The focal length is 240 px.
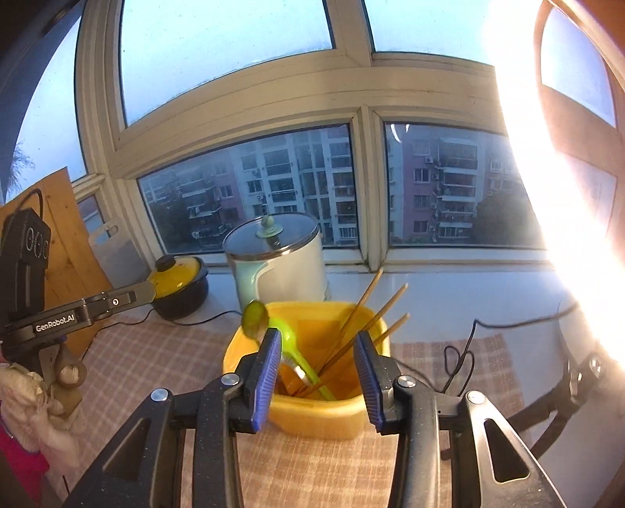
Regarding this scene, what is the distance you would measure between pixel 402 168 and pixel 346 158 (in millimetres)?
116

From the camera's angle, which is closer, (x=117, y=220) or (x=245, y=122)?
(x=245, y=122)

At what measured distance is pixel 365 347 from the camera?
0.10 metres

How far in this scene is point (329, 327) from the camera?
0.851 ft

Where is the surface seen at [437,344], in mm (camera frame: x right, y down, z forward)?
(193, 113, 329)

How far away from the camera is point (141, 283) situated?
162 mm

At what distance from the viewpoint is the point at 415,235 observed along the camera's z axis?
51.1cm

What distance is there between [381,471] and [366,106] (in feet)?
1.71

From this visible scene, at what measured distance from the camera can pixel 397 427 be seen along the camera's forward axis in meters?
0.06

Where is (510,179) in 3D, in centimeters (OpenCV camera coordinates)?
(44.2, -20.8, 37.6)

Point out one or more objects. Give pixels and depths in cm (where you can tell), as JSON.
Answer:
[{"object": "yellow-lidded black pot", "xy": [180, 281], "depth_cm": 44.3}, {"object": "glass lid", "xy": [251, 240]}, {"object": "yellow tub", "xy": [312, 414], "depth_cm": 15.5}, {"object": "green spoon", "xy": [286, 339]}]

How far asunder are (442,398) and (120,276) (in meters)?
0.78

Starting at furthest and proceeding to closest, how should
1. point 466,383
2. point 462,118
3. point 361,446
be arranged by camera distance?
point 462,118
point 466,383
point 361,446

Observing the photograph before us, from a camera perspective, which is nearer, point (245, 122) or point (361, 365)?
point (361, 365)

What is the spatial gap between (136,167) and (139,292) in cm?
54.4

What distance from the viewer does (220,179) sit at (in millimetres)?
526

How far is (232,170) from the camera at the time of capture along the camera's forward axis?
1.662ft

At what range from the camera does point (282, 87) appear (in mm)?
329
